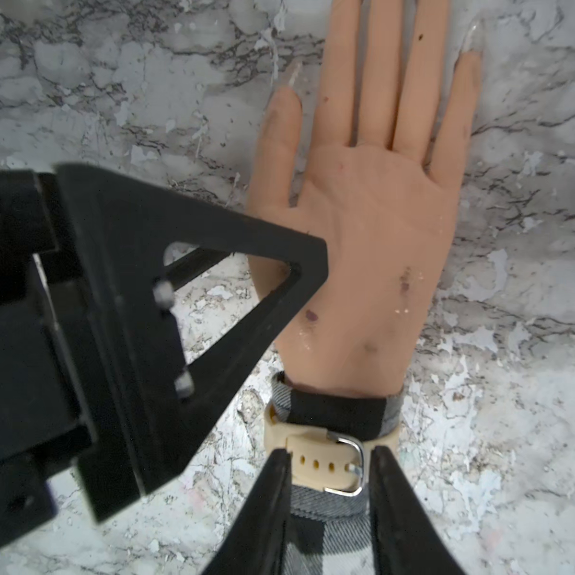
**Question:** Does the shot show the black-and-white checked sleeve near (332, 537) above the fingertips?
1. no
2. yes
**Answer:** 1. no

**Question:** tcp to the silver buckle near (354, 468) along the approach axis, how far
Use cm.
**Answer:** 1.3 centimeters

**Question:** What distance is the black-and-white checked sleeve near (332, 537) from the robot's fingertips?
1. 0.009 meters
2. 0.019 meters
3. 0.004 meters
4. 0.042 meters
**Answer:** 4. 0.042 meters

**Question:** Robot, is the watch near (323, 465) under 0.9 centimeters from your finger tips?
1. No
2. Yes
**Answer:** 1. No

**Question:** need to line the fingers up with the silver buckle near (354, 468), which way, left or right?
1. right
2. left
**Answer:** 1. right

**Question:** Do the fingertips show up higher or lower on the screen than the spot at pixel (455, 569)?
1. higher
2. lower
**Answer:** 1. higher

